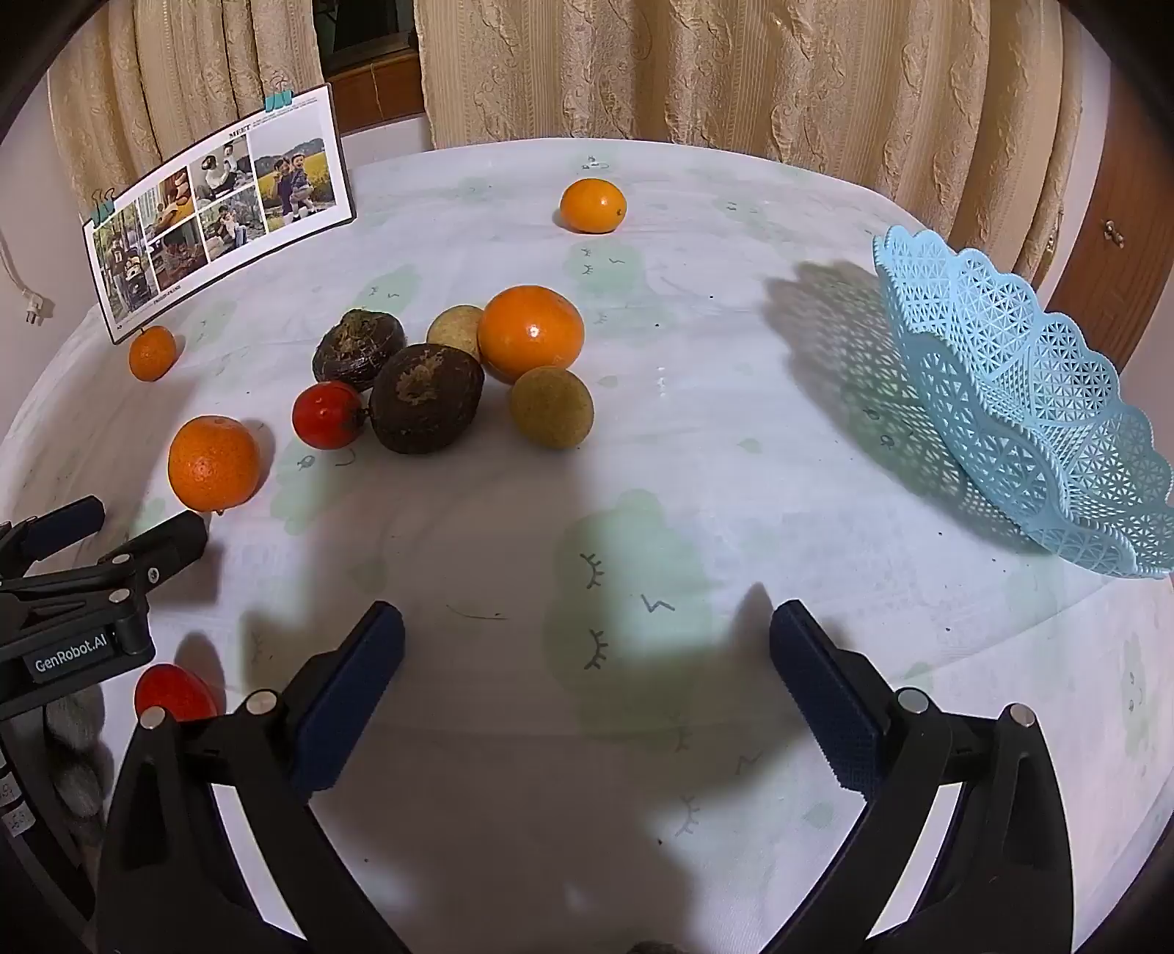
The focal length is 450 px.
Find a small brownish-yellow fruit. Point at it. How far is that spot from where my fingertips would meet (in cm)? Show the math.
Where the fingertips would meet: at (585, 604), depth ≈ 12.9 cm
Small brownish-yellow fruit: at (552, 409), depth ≈ 13.9 cm
Ahead = object depth − fingertip depth = 13.9 − 12.9 = 1.0 cm
Right of the fingertips ≈ -1.0 cm
Down from the fingertips ≈ -5.9 cm
Total distance = √(ahead² + right² + down²) = √(1.0² + (-1.0)² + (-5.9)²) = 6.1 cm
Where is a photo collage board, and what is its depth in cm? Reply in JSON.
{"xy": [263, 183], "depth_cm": 25.3}
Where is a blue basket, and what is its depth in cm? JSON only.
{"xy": [960, 356], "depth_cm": 9.0}
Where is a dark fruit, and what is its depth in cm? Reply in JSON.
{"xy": [425, 395], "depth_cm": 13.9}
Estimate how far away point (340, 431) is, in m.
0.143
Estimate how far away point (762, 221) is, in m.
0.277
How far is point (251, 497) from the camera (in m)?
0.139
